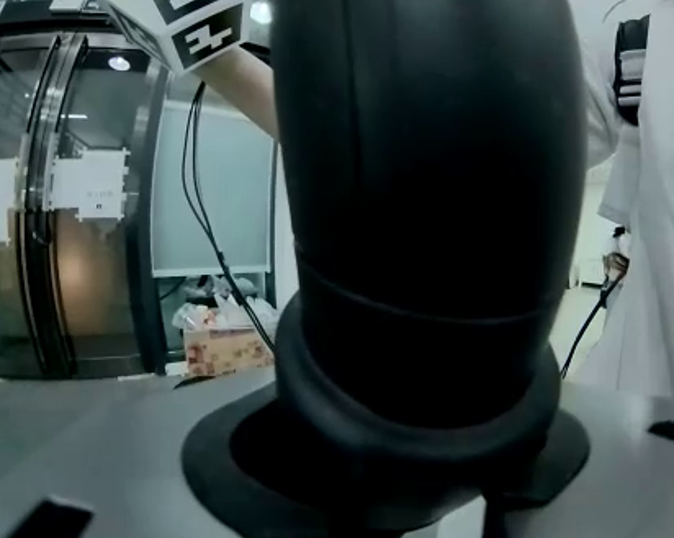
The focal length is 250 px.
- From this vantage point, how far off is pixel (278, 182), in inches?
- 76.9 inches
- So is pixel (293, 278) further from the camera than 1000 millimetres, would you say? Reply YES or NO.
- YES
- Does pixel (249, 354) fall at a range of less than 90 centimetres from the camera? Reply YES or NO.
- NO
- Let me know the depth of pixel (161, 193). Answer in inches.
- 62.8 inches
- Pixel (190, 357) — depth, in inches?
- 55.5 inches
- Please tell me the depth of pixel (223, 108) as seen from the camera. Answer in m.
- 1.737 metres
